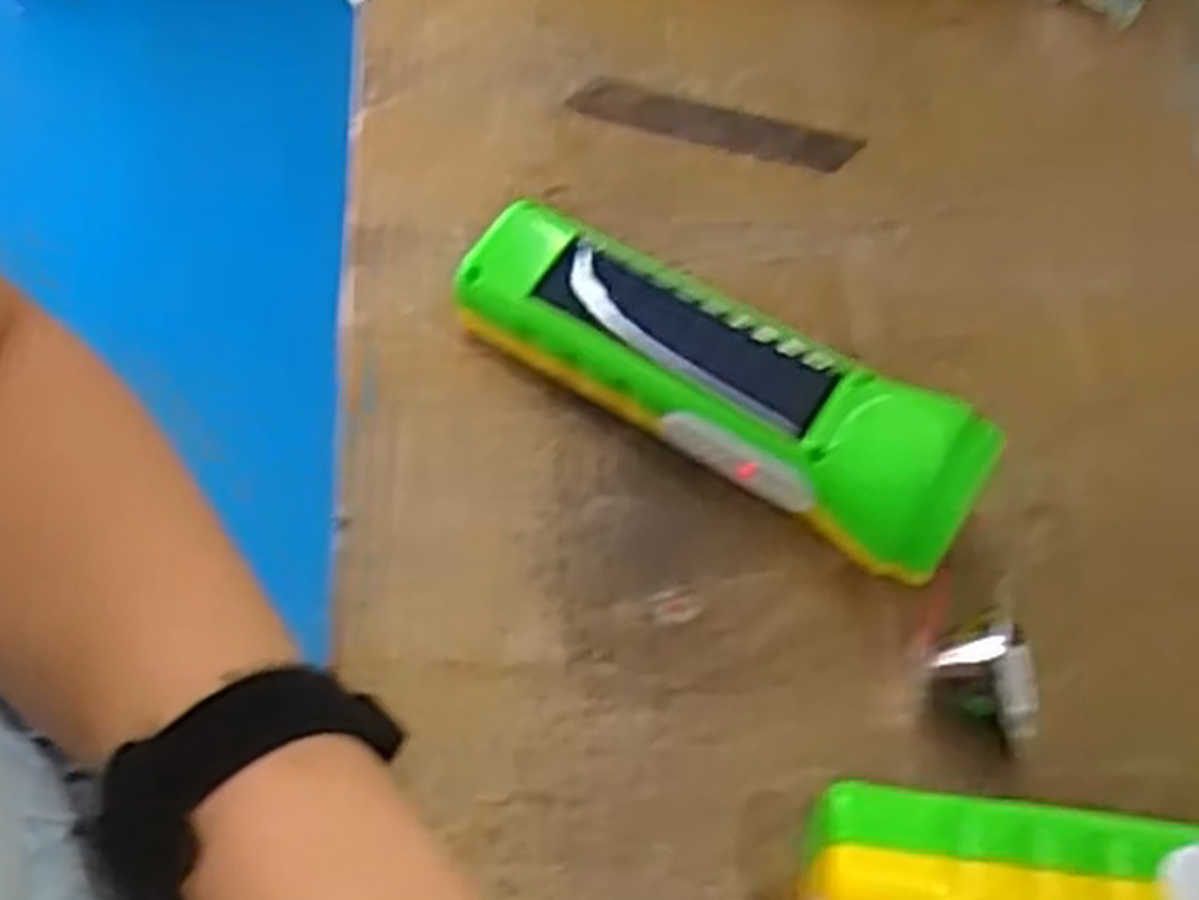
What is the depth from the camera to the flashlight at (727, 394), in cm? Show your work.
Opposite edges: (463, 259), (974, 512)
Real size parallel to the image plane ≈ 16.9 cm
Apparent size = sqrt((974 - 463)^2 + (512 - 259)^2) = 570 px
Focal length ≈ 1310 px
Depth = focal length * real size / apparent size = 1310 * 16.9 / 570 = 38.8 cm
